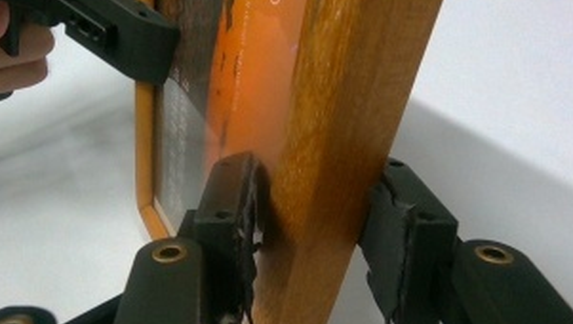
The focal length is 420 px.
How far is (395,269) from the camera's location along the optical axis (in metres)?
0.075

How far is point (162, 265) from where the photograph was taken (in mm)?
63

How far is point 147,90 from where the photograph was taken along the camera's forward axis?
165mm

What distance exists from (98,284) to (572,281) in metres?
0.196

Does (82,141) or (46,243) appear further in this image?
(82,141)

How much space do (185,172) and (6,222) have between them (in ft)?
0.526

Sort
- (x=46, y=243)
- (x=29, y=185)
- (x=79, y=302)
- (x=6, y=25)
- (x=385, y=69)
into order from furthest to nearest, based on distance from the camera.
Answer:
(x=29, y=185) → (x=46, y=243) → (x=79, y=302) → (x=6, y=25) → (x=385, y=69)

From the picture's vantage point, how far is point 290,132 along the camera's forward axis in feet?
0.239

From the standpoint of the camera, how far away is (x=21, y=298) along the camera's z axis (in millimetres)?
196

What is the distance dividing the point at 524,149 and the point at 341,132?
159 millimetres

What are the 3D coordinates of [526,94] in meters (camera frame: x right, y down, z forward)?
(0.122, -0.034, 0.216)

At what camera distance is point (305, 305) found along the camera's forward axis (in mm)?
90

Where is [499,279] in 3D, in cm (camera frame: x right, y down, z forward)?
(3.2, 1.7, 6.3)

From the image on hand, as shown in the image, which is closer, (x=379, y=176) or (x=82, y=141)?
(x=379, y=176)

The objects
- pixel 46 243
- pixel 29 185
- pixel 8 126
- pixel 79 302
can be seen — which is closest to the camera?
pixel 79 302

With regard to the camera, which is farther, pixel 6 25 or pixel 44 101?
pixel 44 101

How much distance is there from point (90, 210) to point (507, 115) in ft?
0.745

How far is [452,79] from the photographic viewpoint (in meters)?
0.237

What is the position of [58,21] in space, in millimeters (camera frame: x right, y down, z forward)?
(-78, -48, 137)

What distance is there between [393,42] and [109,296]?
0.576 ft

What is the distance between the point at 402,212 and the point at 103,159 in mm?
232

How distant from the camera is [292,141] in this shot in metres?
0.073

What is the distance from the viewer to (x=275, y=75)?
0.078 metres
